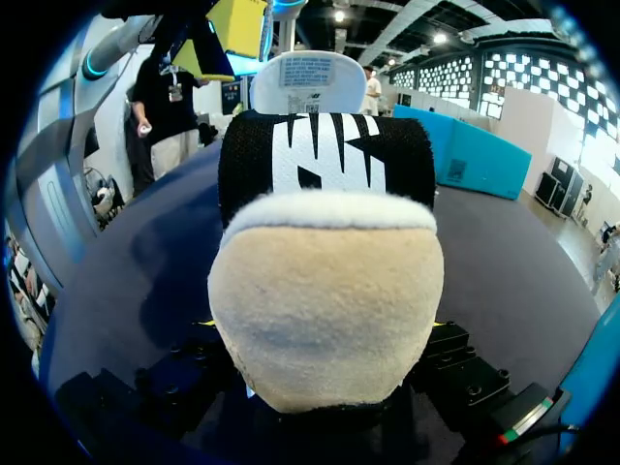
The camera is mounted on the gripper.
Give me the depth of the spot at [482, 161]. Reply in plain English.
Answer:
Estimated at 311 mm.
Give me the depth of the spot at [458, 180]. Reply in plain English.
Answer:
Estimated at 346 mm.
Give me the depth of the spot at [254, 364]. Reply in plain English.
Answer:
Estimated at 49 mm.
Give me the depth of the spot at [370, 138]. Reply in plain English.
Answer:
Estimated at 50 mm.
Give me the depth of the spot at [441, 185]. Reply in plain English.
Answer:
Estimated at 355 mm.
